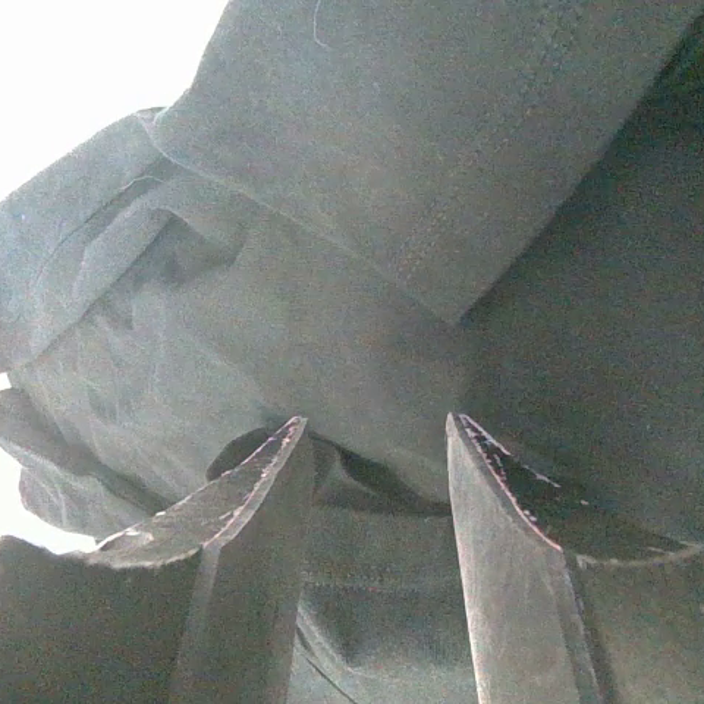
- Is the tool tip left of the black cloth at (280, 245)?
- No.
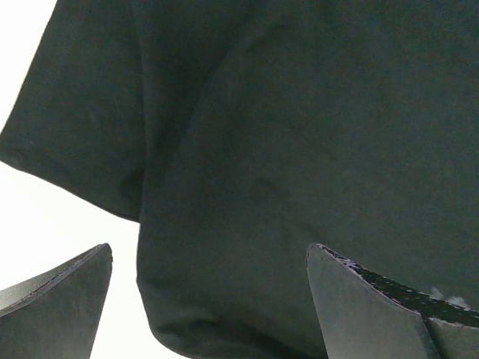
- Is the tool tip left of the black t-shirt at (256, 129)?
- Yes.
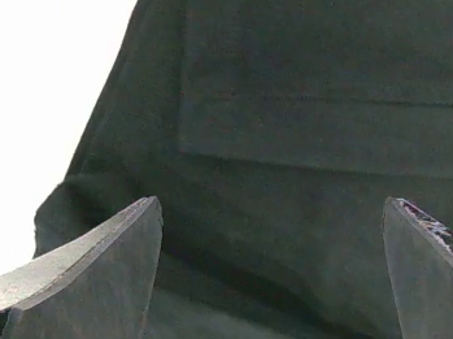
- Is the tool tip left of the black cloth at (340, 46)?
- Yes.
